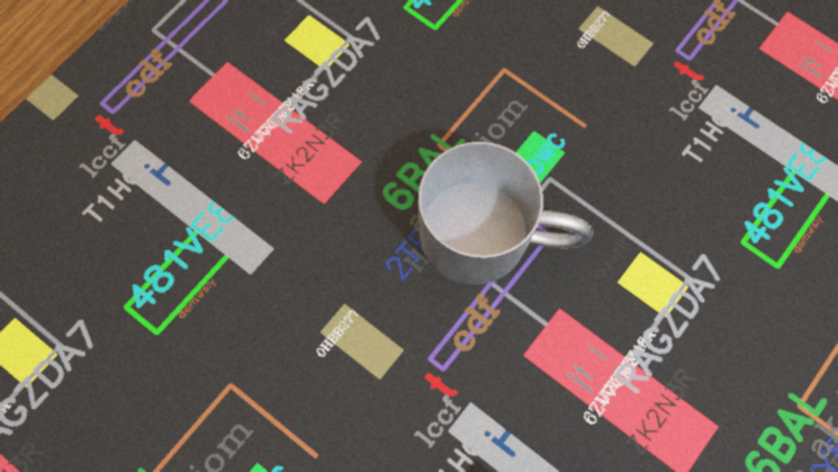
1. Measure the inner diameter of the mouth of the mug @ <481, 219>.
2.9 inches
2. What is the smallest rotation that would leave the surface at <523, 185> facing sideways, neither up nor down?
2°
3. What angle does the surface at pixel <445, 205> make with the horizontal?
0°
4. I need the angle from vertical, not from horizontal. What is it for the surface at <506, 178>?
3°
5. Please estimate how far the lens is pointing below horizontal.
70°
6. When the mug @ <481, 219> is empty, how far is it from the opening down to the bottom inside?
2.3 inches
